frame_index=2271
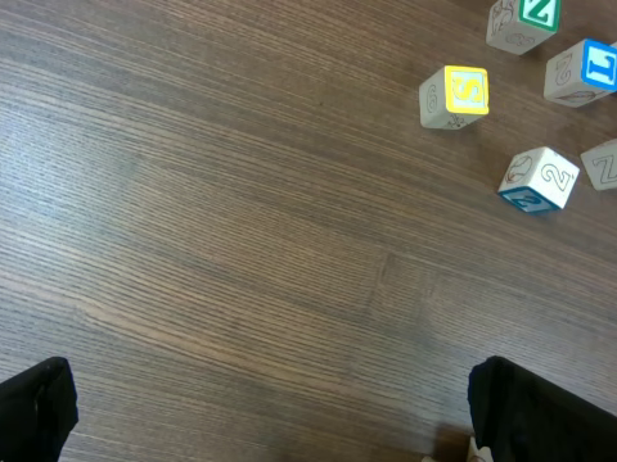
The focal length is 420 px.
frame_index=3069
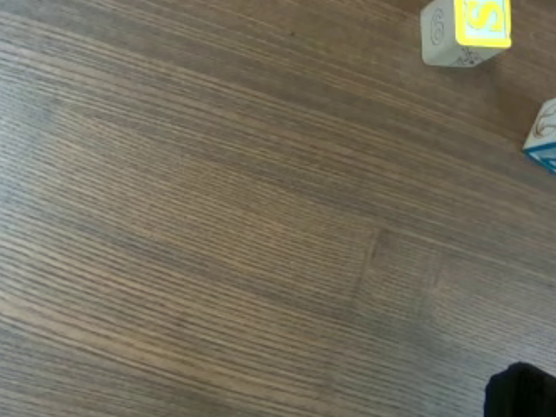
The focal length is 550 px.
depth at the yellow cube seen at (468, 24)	10 inches
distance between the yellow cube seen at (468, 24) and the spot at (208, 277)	7 inches
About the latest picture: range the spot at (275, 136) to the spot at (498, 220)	5 inches
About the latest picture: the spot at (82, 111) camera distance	9 inches
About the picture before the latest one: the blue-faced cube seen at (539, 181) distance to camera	11 inches
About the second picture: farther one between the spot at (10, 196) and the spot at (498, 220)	the spot at (498, 220)
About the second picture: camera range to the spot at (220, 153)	10 inches
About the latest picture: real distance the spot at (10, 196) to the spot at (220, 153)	4 inches
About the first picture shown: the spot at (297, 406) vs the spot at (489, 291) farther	the spot at (489, 291)
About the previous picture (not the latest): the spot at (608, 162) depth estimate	12 inches
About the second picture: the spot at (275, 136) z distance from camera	10 inches
